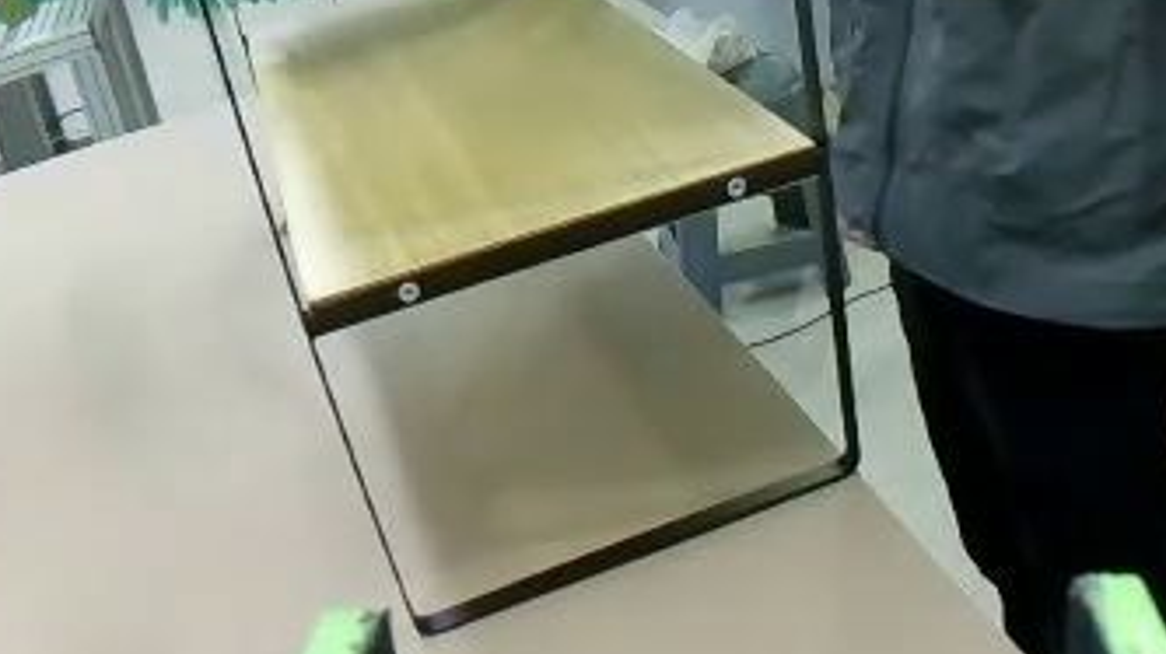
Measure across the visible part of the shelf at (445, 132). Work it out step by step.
Actual size: about 19.8 cm
Endpoints: (278, 186), (685, 56)
Size in pixels = sqrt((685 - 278)^2 + (186 - 56)^2) = 427 px
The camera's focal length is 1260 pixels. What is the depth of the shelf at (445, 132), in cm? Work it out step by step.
Distance from the camera = focal length * actual size / size in pixels = 1260 * 19.8 / 427 = 58.4 cm
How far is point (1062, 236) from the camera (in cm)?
65.6
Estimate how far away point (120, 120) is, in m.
2.43
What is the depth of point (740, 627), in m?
0.48
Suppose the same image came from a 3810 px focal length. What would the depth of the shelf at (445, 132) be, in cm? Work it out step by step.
Distance from the camera = focal length * actual size / size in pixels = 3810 * 19.8 / 427 = 176.7 cm
